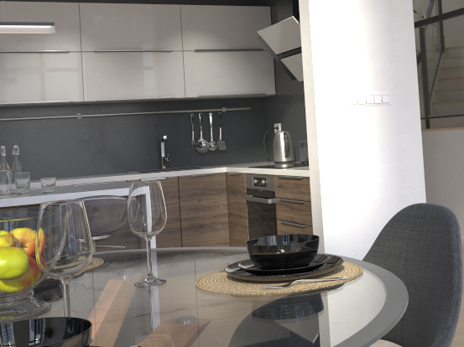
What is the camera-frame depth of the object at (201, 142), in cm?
664.9
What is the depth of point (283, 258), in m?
1.573
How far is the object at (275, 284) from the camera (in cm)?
161.2
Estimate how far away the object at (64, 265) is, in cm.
115.3
